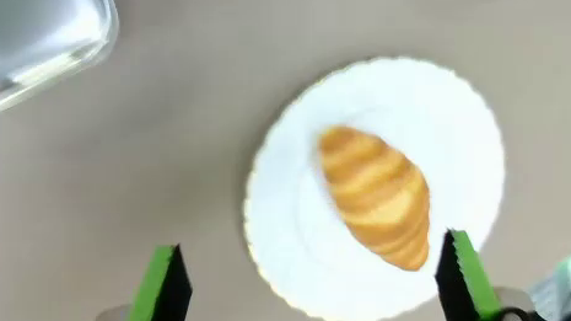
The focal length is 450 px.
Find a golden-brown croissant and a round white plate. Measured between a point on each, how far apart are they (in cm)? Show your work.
Golden-brown croissant: pixel (376, 194), depth ≈ 29.9 cm
Round white plate: pixel (290, 235), depth ≈ 32.6 cm
Gap across the image ≈ 6.7 cm
Depth gap = 32.6 - 29.9 = 2.7 cm
Total distance = sqrt(gap across the image^2 + depth gap^2) = sqrt(6.7^2 + 2.7^2) = 7.2 cm
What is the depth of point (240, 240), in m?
0.330
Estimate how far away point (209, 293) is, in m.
0.334
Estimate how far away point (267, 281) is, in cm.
32.7
